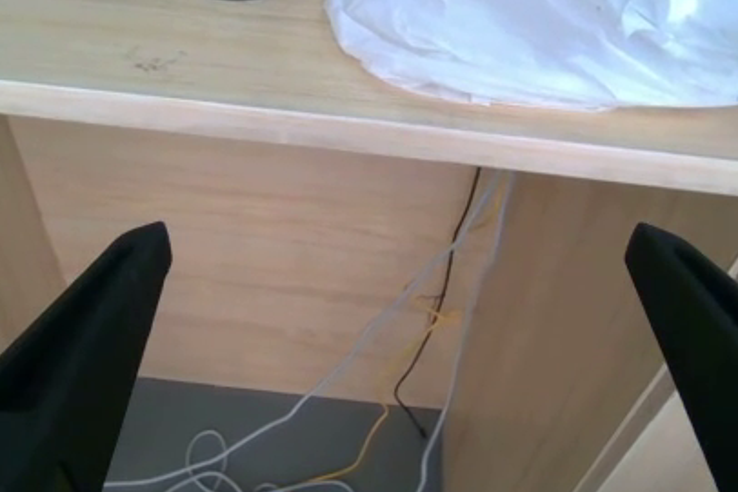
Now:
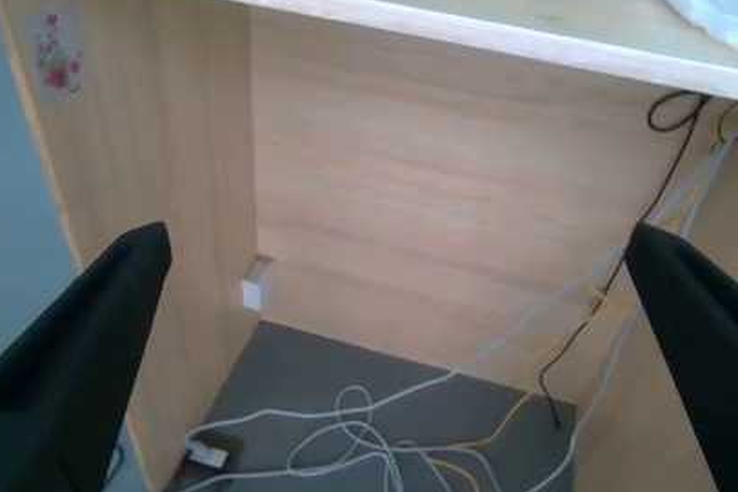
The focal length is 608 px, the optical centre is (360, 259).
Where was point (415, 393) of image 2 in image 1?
[273, 428]
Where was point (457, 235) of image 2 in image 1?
[278, 260]
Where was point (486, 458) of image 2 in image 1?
[351, 487]
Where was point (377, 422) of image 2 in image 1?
[232, 468]
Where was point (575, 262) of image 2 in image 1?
[405, 273]
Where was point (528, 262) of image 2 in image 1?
[357, 279]
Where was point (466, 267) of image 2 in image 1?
[296, 292]
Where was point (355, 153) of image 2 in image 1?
[145, 187]
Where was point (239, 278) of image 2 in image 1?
hidden
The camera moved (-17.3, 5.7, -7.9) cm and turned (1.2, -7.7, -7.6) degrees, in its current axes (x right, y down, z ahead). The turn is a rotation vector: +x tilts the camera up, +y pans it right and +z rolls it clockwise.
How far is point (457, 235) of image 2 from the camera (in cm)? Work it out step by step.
In image 1: (278, 260)
Lens distortion: small
Without the rotation = (278, 260) rotated by (-1.2, 7.7, 7.6) degrees = (360, 267)
Shift in x = 360 - 457 = -97 px
Pixels from centre = 360 - 360 = 0 px
Depth = (focal length · move right - pixels from centre · move ahead) / shift = (608 · (-17.3) - 0 · (-7.9)) / (-97) = (-10518.4 - 0) / (-97) = -10518.4 / (-97) = 108.4 cm
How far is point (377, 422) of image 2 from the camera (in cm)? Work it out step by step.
In image 1: (232, 468)
Lens distortion: small
Without the rotation = (232, 468) rotated by (-1.2, 7.7, 7.6) degrees = (288, 464)
Shift in x = 288 - 377 = -89 px
Pixels from centre = 288 - 360 = -72 px
Depth = (focal length · move right - pixels from centre · move ahead) / shift = (608 · (-17.3) - (-72) · (-7.9)) / (-89) = (-10518.4 - 568.8) / (-89) = -11087.2 / (-89) = 124.6 cm
